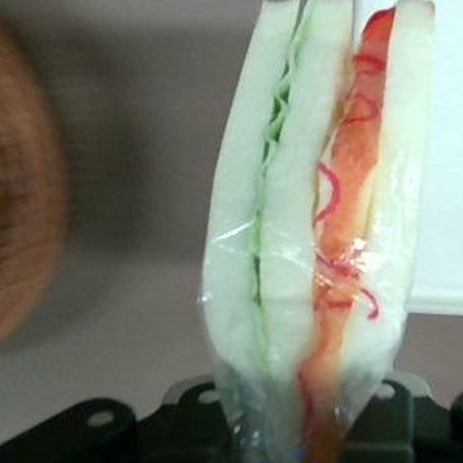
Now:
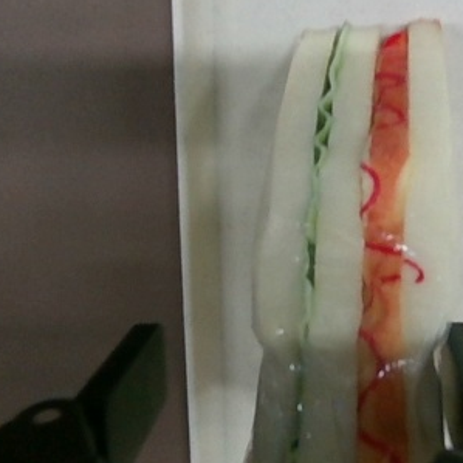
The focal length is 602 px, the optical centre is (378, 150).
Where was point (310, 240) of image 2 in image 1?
moved
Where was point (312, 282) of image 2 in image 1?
moved
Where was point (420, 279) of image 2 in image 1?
moved
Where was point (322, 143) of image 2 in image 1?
moved
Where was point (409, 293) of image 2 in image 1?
moved
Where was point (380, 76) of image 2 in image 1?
moved
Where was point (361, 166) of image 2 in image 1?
moved
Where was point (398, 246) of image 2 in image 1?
moved
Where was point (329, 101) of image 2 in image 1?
moved
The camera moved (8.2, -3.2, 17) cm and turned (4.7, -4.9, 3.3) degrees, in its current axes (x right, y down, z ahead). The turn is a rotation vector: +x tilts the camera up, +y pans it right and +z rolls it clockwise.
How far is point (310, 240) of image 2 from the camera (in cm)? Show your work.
In image 1: it moved, so can't triangulate
Depth by eye: about 14.5 cm
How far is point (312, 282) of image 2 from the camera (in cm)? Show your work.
In image 1: it moved, so can't triangulate
Depth by eye: about 14.2 cm
